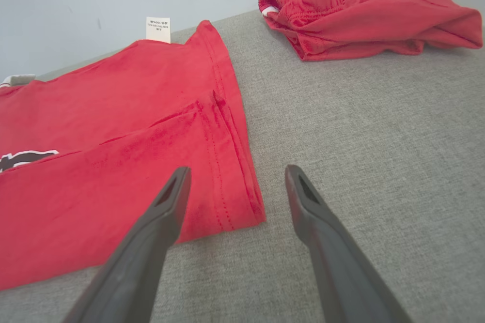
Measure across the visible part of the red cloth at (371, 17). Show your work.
Physical size ≈ 18.1 cm
Opposite edges: (266, 17), (480, 17)
Size in pixels = 480 − 266 = 214 px
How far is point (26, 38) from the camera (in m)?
0.438
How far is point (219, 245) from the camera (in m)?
0.125
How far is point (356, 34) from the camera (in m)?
0.183
